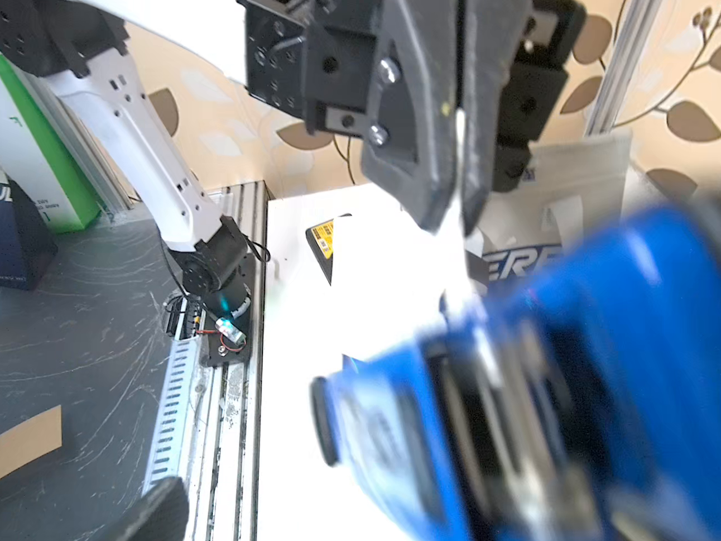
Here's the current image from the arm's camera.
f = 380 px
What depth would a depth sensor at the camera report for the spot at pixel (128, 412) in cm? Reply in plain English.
The camera is 48.0 cm from the spot at pixel (128, 412).
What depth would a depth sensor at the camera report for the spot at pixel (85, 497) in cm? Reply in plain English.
The camera is 41.6 cm from the spot at pixel (85, 497).
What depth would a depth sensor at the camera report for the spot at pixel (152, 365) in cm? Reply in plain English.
The camera is 52.4 cm from the spot at pixel (152, 365).
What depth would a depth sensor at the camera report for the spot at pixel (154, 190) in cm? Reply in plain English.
The camera is 40.7 cm from the spot at pixel (154, 190).
